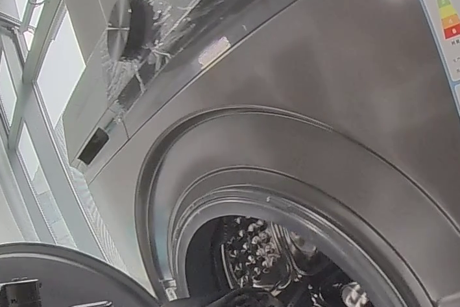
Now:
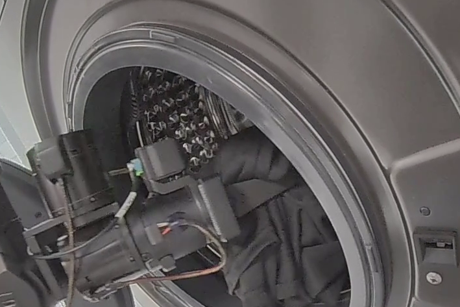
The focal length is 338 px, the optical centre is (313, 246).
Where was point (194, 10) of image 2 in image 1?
[297, 186]
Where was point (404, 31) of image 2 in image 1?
[444, 220]
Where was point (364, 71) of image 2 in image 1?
[418, 241]
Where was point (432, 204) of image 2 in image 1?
out of view
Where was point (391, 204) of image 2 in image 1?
out of view
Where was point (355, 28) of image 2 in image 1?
[412, 215]
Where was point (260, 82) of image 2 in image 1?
[344, 240]
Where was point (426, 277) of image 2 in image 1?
out of view
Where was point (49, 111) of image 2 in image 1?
[148, 226]
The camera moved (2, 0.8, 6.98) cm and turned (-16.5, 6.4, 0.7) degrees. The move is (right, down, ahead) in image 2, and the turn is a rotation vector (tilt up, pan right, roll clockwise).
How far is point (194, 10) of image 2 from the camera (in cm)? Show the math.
Match in image 1: (297, 186)
Lens distortion: too large to triangulate
Depth: about 13.4 cm
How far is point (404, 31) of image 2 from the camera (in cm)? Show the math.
Match in image 1: (444, 220)
Lens distortion: too large to triangulate
Depth: about 10.0 cm
